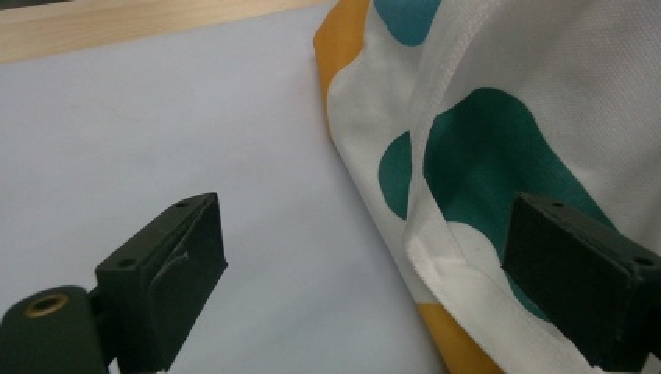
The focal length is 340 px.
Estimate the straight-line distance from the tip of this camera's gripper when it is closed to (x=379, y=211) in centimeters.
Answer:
5.9

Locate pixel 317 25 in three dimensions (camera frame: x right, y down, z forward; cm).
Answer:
(-1.2, -14.0, 29.3)

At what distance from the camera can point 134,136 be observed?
0.215m

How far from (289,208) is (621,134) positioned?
154mm

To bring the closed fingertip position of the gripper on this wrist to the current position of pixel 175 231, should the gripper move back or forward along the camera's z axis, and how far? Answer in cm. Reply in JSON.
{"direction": "back", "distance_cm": 4.0}

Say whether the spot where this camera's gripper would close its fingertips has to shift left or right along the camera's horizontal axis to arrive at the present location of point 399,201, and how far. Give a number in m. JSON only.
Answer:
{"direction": "right", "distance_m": 0.024}

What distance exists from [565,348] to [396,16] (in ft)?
0.539

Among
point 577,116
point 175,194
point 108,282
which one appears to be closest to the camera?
point 108,282

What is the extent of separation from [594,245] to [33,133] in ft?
0.916

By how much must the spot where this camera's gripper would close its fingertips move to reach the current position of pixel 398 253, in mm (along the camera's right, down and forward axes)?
(23, 25, 51)

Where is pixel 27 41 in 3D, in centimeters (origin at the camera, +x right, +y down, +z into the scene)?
(-24.4, -11.8, 27.1)

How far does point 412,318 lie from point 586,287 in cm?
12.1

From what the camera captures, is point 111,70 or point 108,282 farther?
point 111,70

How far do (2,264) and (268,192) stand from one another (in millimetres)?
137

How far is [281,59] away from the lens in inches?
10.44

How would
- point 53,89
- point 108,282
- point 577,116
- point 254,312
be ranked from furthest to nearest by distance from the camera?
point 53,89, point 254,312, point 577,116, point 108,282

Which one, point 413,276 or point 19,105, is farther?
point 19,105

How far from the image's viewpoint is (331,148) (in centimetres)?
22.8

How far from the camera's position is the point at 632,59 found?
0.100 metres

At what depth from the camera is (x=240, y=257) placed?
0.606 ft

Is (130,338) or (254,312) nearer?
(130,338)

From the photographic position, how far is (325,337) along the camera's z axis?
17.1cm

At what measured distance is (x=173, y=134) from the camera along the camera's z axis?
0.219 m

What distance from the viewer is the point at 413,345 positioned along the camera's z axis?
0.570ft

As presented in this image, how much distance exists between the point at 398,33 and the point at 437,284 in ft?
0.404

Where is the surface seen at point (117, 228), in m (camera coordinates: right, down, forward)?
(-0.117, 0.023, 0.185)

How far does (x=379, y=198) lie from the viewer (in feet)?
0.566
